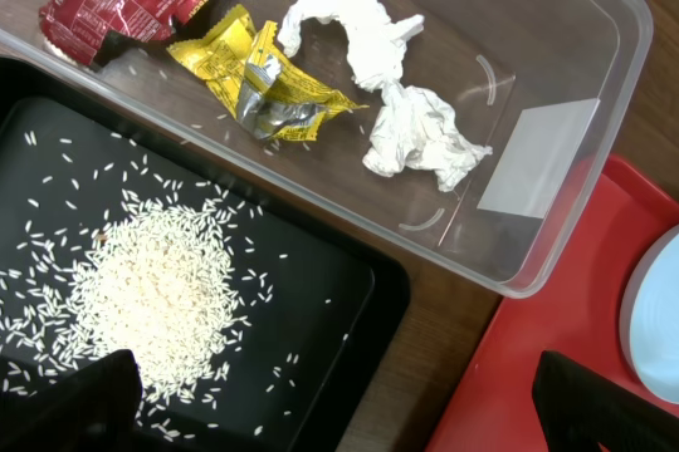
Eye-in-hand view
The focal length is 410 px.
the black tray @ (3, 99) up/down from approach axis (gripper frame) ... Up 4 centimeters
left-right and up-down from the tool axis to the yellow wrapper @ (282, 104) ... Left 3 centimeters and up 3 centimeters
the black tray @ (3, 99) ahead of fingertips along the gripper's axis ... 16 centimeters
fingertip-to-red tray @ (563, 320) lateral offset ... Right 19 centimeters
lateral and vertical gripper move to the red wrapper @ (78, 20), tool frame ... Left 14 centimeters and up 8 centimeters
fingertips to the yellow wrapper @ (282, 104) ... 18 centimeters
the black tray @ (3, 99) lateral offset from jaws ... Left 18 centimeters
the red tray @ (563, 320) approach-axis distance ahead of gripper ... 21 centimeters
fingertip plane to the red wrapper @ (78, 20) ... 17 centimeters
